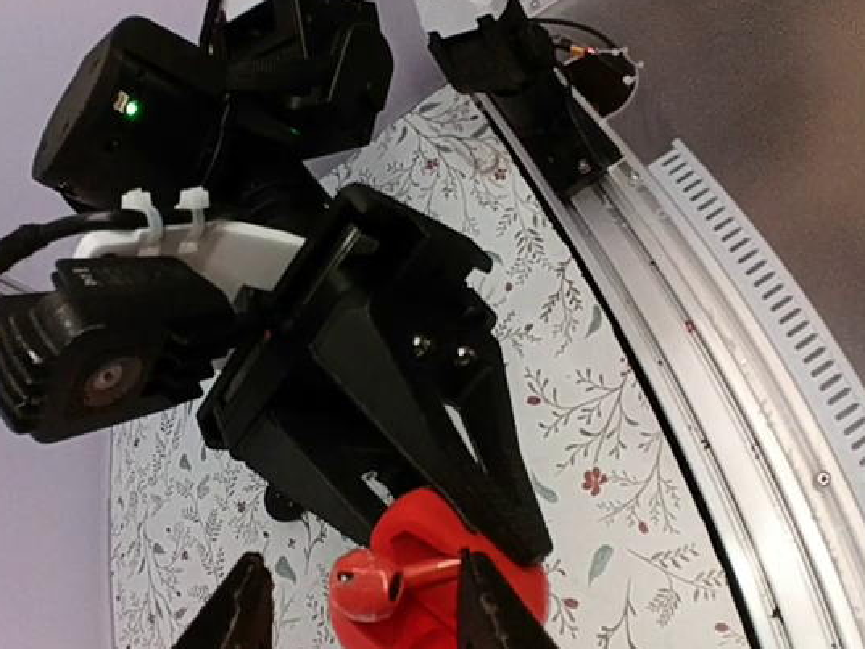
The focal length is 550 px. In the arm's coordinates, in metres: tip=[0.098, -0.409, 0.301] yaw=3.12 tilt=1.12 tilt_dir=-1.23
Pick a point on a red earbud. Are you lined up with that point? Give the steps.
Red earbud: pixel (369, 585)
Going straight down, the gripper lands at: (435, 578)
Offset right in the image ≈ -0.011 m
Offset up in the image ≈ -0.001 m
Image right, in the arm's axes = (cos(yaw), sin(yaw)) = (cos(3.12), sin(3.12)) = (-1.000, 0.022)
Image up, in the arm's axes = (-sin(yaw), cos(yaw)) = (-0.022, -1.000)
Move = offset right × image right + offset up × image up = -0.011 × (-1.000, 0.022) + (-0.001) × (-0.022, -1.000) = (0.011, 0.001) m
Target = tip + move = (0.098, -0.409) + (0.011, 0.001) = (0.109, -0.408) m
Distance to move = √(0.011² + 0.001²) = 0.011 m
Lined up (within 0.02 m)? 0.011 < 0.02, so yes
